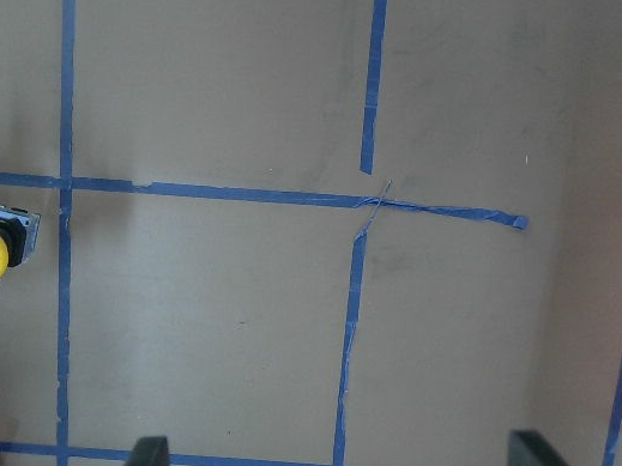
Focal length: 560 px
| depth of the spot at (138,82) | 43.8cm. |
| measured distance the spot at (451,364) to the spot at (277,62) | 28.6cm. |
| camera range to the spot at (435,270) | 46.1cm. |
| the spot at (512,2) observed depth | 43.7cm. |
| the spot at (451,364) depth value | 47.1cm. |
